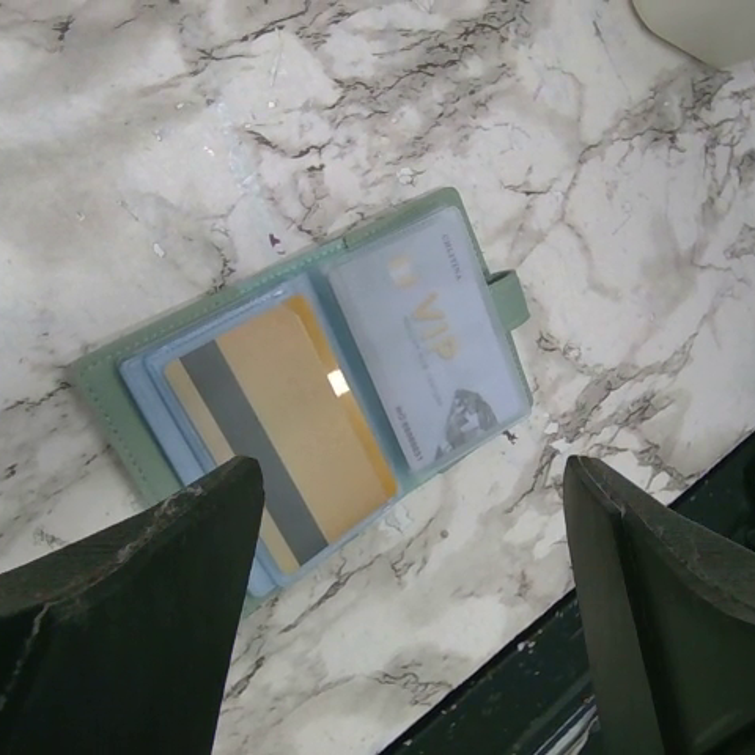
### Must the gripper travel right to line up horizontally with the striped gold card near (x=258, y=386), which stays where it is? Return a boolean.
False

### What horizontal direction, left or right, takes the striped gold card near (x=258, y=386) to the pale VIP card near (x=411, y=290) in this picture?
right

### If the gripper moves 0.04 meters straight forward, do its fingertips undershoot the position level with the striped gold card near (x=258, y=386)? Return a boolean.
True

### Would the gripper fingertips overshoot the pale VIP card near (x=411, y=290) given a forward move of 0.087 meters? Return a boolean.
False

